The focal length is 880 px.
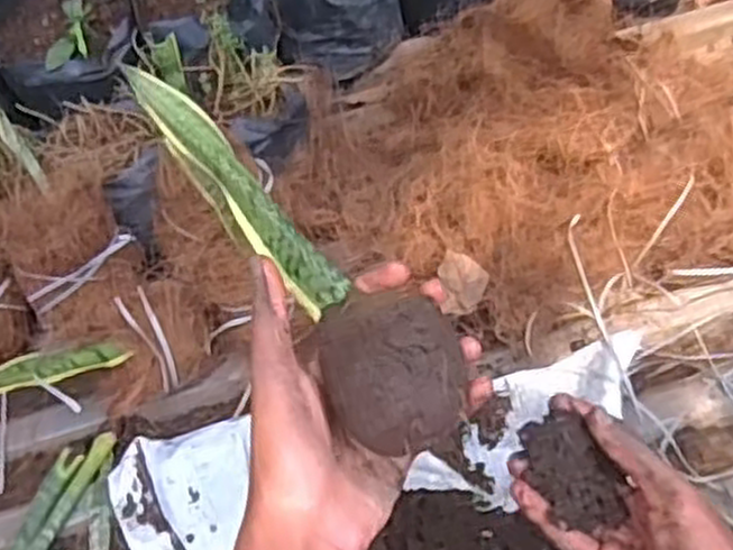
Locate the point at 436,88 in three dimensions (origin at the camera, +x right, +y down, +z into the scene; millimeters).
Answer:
(68, -184, 848)

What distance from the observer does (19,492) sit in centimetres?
78.4

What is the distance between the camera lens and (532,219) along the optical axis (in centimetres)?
79.1

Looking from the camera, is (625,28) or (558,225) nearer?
(558,225)

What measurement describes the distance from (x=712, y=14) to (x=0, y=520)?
0.911 meters

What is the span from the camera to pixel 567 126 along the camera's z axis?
806 mm

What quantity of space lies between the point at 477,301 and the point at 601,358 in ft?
0.410

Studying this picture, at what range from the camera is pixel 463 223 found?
0.810 metres

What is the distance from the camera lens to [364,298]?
428 millimetres

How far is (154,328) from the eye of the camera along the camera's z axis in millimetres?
755

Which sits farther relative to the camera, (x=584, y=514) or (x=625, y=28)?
(x=625, y=28)

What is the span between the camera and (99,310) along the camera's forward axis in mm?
737

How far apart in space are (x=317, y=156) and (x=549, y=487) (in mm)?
479

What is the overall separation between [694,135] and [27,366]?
614 millimetres

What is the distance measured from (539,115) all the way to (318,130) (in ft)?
0.735

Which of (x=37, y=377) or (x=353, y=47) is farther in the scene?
(x=353, y=47)

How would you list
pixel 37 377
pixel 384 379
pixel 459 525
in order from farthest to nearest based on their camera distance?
pixel 459 525, pixel 37 377, pixel 384 379

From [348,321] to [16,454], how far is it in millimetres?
488

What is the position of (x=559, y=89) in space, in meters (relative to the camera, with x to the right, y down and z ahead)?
(0.182, -0.176, 0.824)

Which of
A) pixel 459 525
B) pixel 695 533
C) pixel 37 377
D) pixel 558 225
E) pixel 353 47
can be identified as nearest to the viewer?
pixel 695 533

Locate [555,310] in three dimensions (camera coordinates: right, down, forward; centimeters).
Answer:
(16.9, 2.9, 80.8)

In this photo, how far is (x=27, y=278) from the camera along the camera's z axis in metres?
0.814

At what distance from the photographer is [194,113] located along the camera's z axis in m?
0.492
